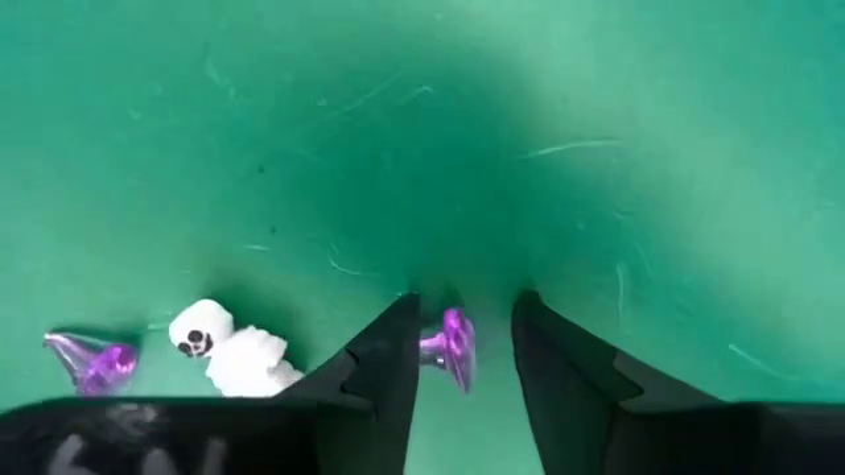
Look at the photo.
How far apart are the jaw tips and the small purple trinket at (98, 362) (cm)? Format: JSON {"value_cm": 9.7}
